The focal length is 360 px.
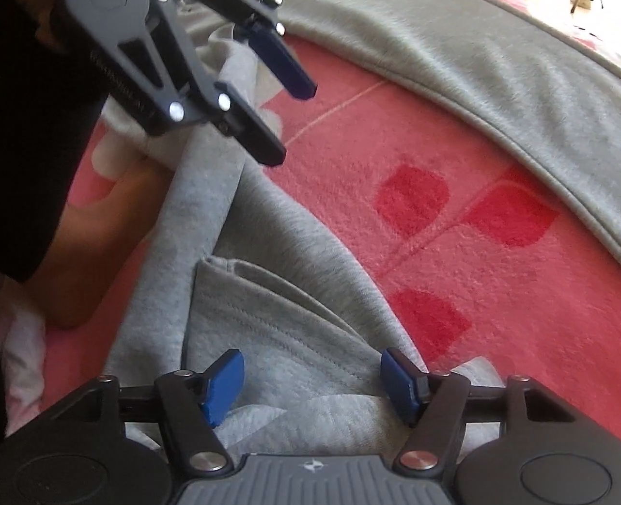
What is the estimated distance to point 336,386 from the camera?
0.140 meters

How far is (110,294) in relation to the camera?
9.62 inches

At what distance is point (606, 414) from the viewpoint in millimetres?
133

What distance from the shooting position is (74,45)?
104mm

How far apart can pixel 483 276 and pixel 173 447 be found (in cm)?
18.3

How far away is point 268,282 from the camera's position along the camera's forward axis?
0.540 ft

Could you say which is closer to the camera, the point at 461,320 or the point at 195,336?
the point at 195,336

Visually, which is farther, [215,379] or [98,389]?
[215,379]

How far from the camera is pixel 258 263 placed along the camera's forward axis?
18.3 cm

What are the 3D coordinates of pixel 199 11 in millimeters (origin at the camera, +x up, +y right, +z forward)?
(349, -159, 422)

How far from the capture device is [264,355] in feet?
0.487

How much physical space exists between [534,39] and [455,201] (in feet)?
0.770

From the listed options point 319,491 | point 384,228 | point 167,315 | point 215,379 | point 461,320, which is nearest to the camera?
point 319,491

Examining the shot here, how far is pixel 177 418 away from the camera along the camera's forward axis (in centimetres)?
6.8

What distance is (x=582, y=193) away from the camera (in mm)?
189

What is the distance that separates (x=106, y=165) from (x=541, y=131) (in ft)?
1.336

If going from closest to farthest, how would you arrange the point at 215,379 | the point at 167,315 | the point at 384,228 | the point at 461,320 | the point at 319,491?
the point at 319,491
the point at 215,379
the point at 167,315
the point at 461,320
the point at 384,228

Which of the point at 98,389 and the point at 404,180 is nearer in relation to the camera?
the point at 98,389

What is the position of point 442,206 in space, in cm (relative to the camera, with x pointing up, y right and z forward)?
(2.9, 8.3, 21.7)

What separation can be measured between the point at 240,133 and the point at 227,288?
8.4cm

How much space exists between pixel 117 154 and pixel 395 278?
1.020 ft

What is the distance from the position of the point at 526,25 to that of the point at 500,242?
0.907 ft

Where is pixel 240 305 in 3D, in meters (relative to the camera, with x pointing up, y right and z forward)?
(-0.023, -0.031, 0.158)
